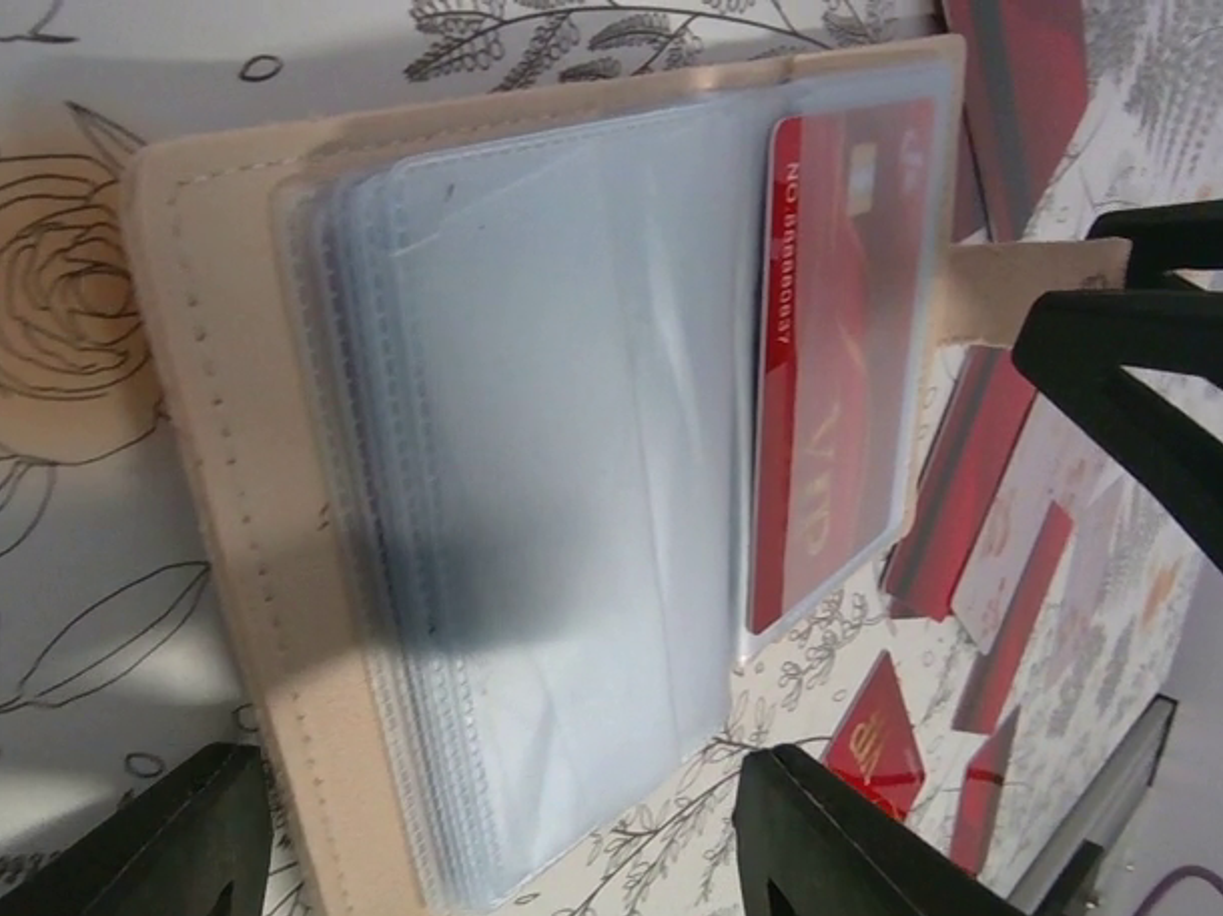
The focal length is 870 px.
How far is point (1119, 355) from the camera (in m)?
0.142
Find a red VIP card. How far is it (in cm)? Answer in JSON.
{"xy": [855, 171], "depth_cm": 13.7}
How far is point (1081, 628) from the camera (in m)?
0.386
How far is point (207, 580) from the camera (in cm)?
8.9
